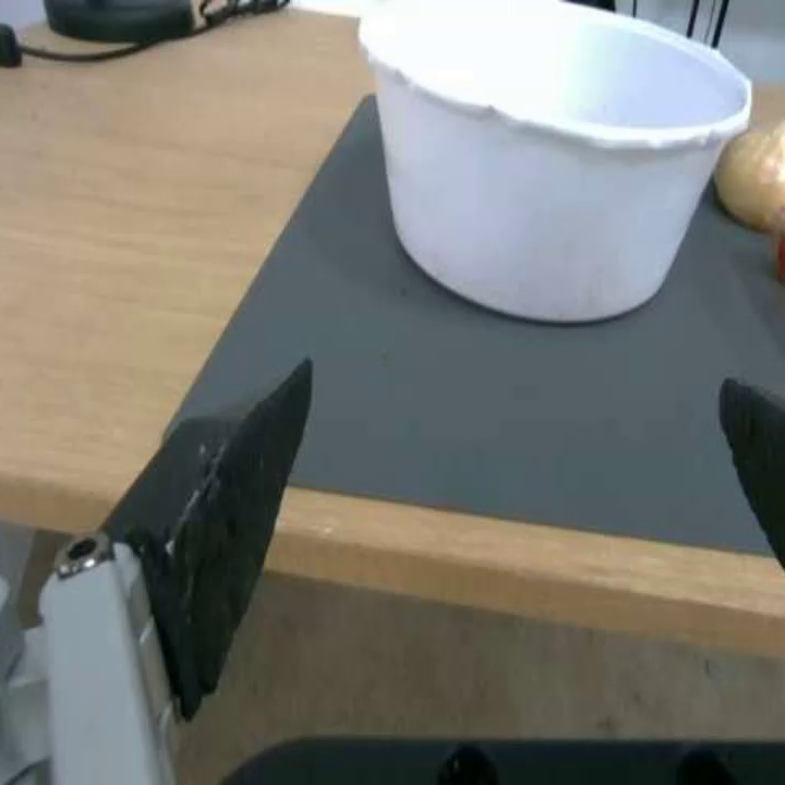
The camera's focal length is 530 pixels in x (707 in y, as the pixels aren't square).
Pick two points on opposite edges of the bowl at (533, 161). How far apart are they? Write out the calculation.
Real size ~ 17.9 cm
Edge pixels: (384, 161), (716, 161)
Size in pixels = 716 - 384 = 332 px
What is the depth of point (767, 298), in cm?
34.6
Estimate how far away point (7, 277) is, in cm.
28.9
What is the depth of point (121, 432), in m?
0.23
